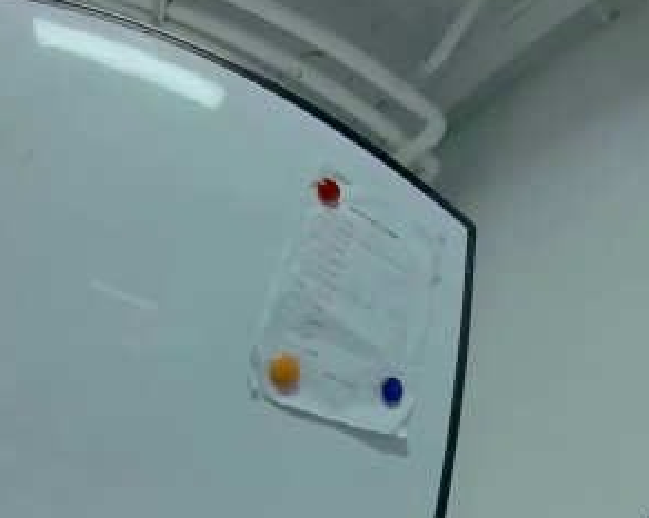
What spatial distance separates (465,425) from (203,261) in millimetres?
1146

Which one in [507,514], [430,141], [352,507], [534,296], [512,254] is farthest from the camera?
[430,141]

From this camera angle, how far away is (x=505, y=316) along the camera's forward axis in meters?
1.180

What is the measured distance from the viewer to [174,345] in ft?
0.870

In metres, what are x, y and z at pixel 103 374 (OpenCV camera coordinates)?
(-0.176, 0.079, 0.228)

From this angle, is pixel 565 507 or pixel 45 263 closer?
pixel 45 263

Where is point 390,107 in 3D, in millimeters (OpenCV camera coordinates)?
(310, -757, 1702)

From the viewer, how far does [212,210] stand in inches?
13.28

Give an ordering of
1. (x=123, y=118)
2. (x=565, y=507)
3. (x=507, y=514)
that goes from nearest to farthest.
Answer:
1. (x=123, y=118)
2. (x=565, y=507)
3. (x=507, y=514)

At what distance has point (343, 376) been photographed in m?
0.332

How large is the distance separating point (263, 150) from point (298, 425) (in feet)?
1.007

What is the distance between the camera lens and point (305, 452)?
0.912ft

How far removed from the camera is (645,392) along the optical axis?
639 millimetres

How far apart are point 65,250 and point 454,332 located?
0.456m

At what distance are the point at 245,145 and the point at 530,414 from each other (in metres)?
1.079

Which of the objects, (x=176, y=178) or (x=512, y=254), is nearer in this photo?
(x=176, y=178)

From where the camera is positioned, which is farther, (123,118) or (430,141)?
(430,141)

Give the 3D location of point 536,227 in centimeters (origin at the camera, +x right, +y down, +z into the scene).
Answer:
(83.8, -17.0, 126.4)

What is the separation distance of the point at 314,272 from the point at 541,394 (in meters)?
0.964

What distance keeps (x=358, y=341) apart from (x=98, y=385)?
0.841ft

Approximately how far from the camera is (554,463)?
73.0 centimetres

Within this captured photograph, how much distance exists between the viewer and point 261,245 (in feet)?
1.143

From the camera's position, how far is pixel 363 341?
1.193 feet
